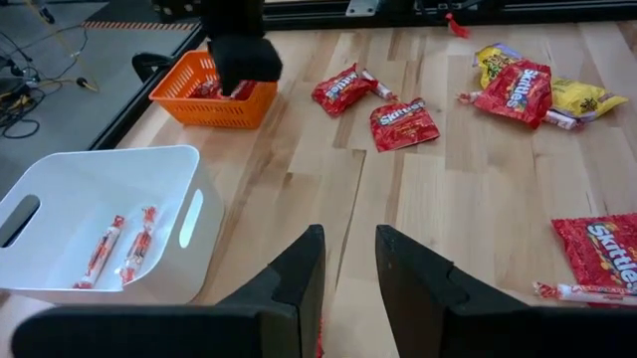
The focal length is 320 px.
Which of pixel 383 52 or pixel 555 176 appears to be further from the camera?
pixel 383 52

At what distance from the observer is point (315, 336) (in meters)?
0.082

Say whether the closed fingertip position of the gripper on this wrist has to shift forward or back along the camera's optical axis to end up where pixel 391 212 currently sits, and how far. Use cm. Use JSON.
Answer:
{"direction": "forward", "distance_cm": 21.6}

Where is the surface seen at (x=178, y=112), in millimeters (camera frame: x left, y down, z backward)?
(194, -94, -437)

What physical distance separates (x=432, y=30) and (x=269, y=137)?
1.061 ft

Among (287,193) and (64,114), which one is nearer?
(287,193)

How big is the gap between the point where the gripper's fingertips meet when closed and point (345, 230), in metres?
0.215

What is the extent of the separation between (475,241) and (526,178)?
0.307ft

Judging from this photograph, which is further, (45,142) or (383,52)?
(45,142)

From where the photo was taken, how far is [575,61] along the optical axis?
1.369ft

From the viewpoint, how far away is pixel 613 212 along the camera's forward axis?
28.8 centimetres

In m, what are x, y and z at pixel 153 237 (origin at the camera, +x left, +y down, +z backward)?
(0.180, 0.059, -0.345)

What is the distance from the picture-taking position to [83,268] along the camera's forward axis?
33.7 cm

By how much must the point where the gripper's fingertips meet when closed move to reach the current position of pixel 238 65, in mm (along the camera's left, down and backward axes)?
(84, -123, -175)

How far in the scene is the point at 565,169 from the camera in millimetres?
322

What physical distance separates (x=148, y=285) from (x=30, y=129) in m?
2.685

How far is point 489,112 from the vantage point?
0.387m

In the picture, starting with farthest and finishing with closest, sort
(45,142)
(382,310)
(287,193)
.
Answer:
(45,142) > (287,193) > (382,310)

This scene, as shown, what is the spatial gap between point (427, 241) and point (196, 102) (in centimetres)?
32.1

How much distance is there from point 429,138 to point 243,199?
22.4cm

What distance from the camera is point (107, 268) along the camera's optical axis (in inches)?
13.01

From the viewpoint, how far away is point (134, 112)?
1.611 feet

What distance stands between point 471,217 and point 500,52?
9.90 inches

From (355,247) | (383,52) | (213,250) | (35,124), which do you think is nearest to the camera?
(355,247)

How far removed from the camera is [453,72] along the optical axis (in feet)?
1.456

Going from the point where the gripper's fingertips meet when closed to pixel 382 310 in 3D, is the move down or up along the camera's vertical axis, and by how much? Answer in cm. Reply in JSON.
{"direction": "down", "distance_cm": 8.9}

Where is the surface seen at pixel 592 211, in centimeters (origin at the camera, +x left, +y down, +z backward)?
(-24.8, 2.7, -29.2)
